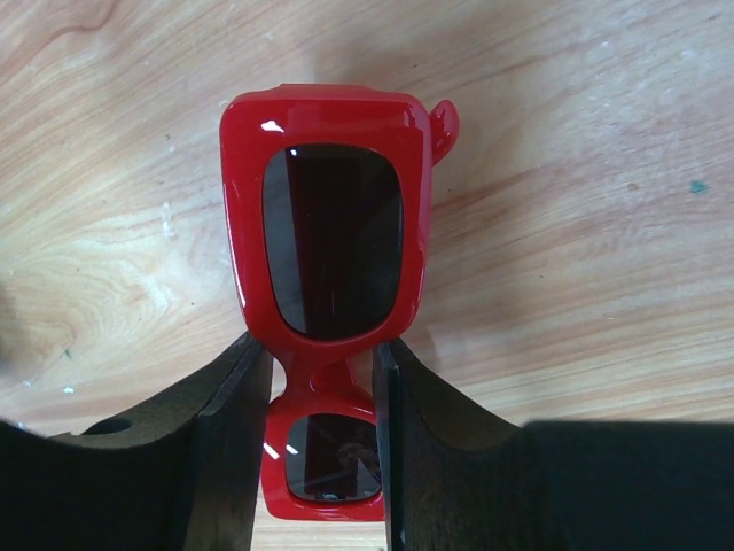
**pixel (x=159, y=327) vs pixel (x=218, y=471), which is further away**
Pixel (x=159, y=327).

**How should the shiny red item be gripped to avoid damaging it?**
Gently, by the frame

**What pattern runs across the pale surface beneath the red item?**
Wavy wood grain

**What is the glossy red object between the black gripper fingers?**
A pair of sunglasses

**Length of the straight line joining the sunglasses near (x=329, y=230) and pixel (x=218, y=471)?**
Around 5.5 cm.

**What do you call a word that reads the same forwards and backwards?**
A palindrome

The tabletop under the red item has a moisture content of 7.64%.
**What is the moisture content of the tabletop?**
The tabletop's moisture content is 7.64%.

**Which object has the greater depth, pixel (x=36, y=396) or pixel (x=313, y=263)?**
Pixel (x=36, y=396).

